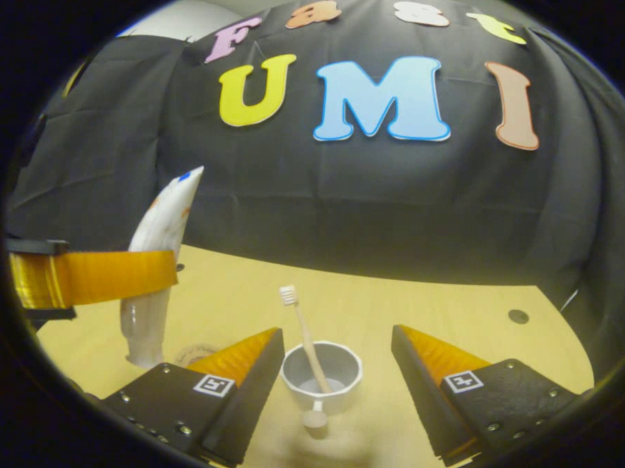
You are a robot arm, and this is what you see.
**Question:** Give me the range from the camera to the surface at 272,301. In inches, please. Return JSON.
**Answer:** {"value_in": 18.6}

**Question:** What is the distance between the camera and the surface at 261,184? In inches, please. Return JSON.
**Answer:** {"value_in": 28.7}

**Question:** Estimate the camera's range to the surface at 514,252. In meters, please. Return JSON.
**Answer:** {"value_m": 0.438}

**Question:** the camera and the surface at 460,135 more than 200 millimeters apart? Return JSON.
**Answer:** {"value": true}

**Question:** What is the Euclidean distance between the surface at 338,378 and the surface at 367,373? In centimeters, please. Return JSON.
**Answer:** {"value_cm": 4.8}

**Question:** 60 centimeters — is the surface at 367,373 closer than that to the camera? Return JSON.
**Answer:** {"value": true}

